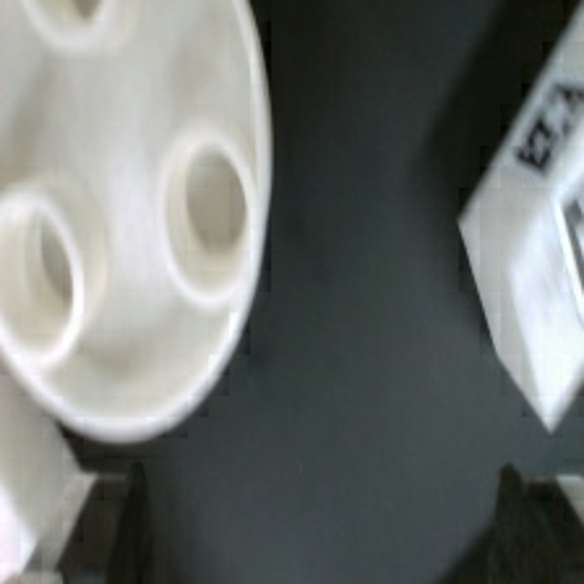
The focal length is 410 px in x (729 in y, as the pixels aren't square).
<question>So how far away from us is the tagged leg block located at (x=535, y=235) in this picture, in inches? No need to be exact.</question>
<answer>That's 5 in.</answer>
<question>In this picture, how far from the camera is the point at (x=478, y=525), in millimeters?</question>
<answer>It's roughly 185 mm from the lens.</answer>
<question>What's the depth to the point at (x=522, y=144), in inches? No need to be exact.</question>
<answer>Approximately 6 in.</answer>
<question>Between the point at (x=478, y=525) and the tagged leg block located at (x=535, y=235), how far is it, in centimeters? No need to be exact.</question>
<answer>Estimated: 9 cm.</answer>
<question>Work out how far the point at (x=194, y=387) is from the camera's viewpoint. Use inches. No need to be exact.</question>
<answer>About 5 in.</answer>
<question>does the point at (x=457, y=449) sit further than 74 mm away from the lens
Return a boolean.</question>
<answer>true</answer>
